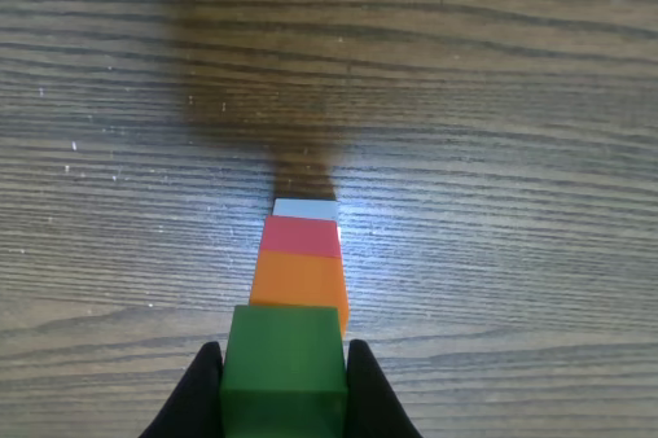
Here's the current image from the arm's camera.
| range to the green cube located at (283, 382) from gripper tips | 15 millimetres |
